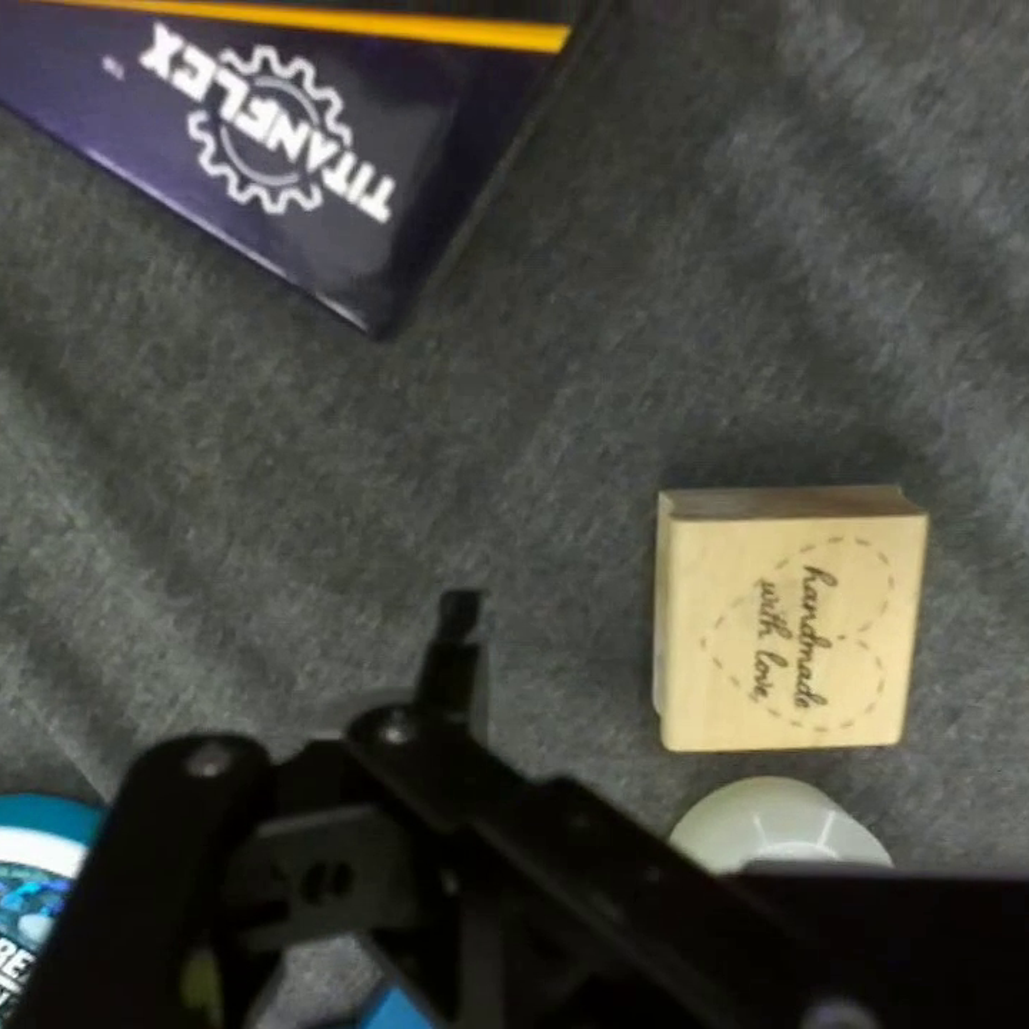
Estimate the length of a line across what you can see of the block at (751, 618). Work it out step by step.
Real span ≈ 5.1 cm
Endpoints: (653, 618), (919, 618)
Apparent span = 919 - 653 = 266 px
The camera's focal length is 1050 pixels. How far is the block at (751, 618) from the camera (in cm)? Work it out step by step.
Distance from the camera = focal length * real span / apparent span = 1050 * 5.1 / 266 = 20.1 cm
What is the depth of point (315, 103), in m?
0.136
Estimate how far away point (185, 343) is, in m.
0.203
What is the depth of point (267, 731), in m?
0.230
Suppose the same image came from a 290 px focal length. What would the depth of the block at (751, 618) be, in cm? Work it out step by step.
Distance from the camera = focal length * real span / apparent span = 290 * 5.1 / 266 = 5.6 cm
